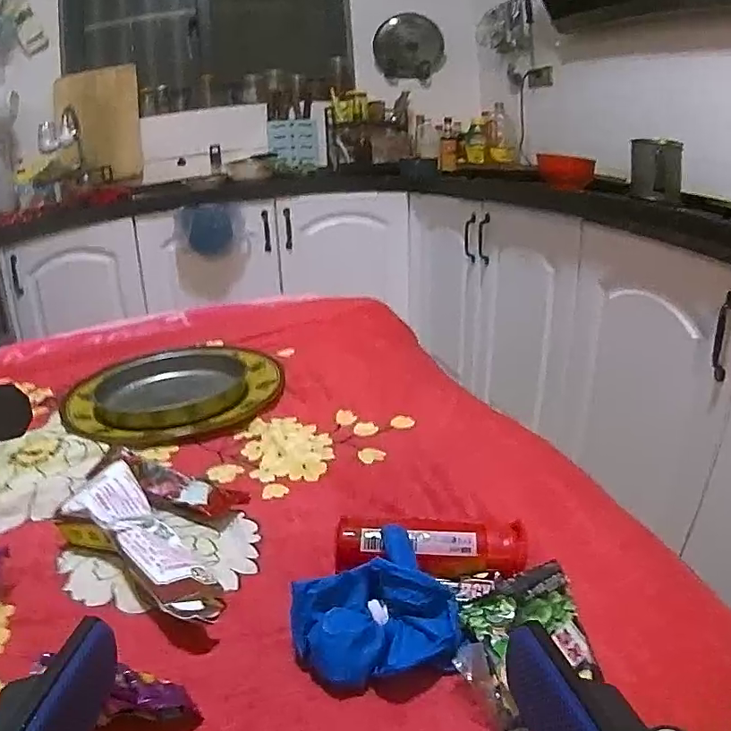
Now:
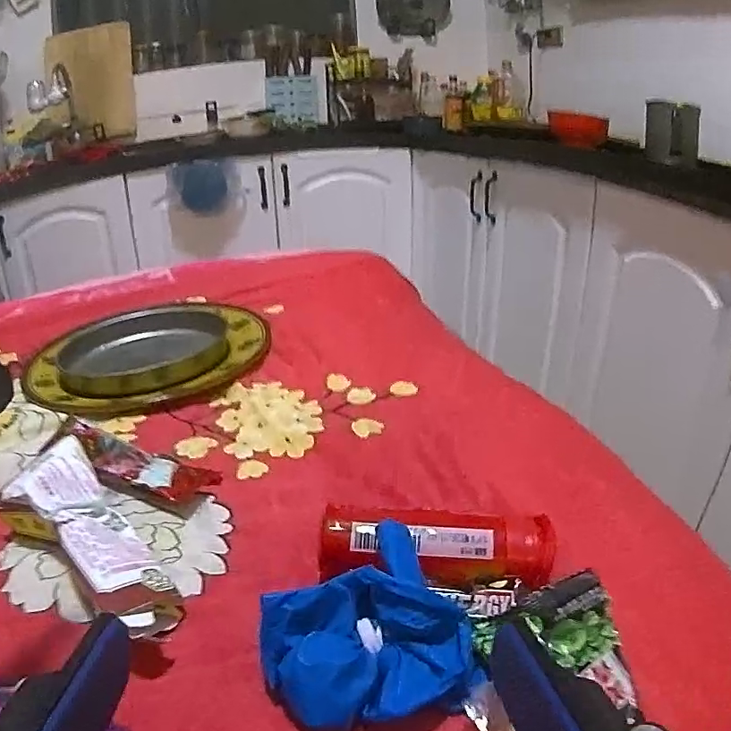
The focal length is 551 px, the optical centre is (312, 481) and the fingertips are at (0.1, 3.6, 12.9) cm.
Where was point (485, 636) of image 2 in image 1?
[470, 615]
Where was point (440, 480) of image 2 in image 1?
[434, 497]
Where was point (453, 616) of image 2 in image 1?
[443, 595]
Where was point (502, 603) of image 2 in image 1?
[484, 589]
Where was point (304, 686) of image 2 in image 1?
[328, 651]
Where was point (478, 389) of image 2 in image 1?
[467, 422]
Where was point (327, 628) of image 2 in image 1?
[344, 605]
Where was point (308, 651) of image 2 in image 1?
[330, 623]
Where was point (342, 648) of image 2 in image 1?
[357, 620]
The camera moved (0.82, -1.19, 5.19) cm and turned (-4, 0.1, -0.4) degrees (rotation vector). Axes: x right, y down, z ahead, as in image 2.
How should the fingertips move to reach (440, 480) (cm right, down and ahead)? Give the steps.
Same point in image 1: (434, 497)
Lens distortion: small
Without the rotation = (434, 497) rotated by (4, -0.1, 0.4) degrees = (433, 459)
Disparity in y = 459 - 480 = -21 px
Pixels from centre = 459 - 481 = -22 px
Depth = (focal length × move down - pixels from centre × move ahead) / disparity = (551 × (-1.19) - (-22) × 5.19) / (-21) = (-655.69 - (-114.18)) / (-21) = -541.51 / (-21) = 25.8 cm
Right of the camera = (x - centre x) × depth / focal length = (440 - 312) × 25.8 / 551 = 6.0 cm
Down from the camera = (y - centre y) × depth / focal length = (480 - 481) × 25.8 / 551 = 0.0 cm
Offset = (right, down, depth) - fingertips = (6.0, 0.0, 25.8) - (0.1, 3.6, 12.9) = (5.9, -3.6, 12.9) cm
If I closed now, would that point be between the fingertips? no
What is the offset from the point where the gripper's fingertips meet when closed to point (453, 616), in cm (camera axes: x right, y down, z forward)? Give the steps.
Same point in image 1: (443, 595)
Lens distortion: small
Without the rotation = (443, 595) rotated by (4, -0.1, 0.4) degrees = (440, 556)
Disparity in y = 556 - 616 = -60 px
Pixels from centre = 556 - 481 = 75 px
Depth = (focal length × move down - pixels from centre × move ahead) / disparity = (551 × (-1.19) - 75 × 5.19) / (-60) = (-655.69 - 389.25) / (-60) = -1044.94 / (-60) = 17.4 cm
Right of the camera ≈ 4.6 cm
Down from the camera ≈ 4.4 cm
Offset = (right, down, depth) - fingertips = (4.6, 4.4, 17.4) - (0.1, 3.6, 12.9) = (4.5, 0.8, 4.5) cm
If I closed now, would that point be between the fingertips? no
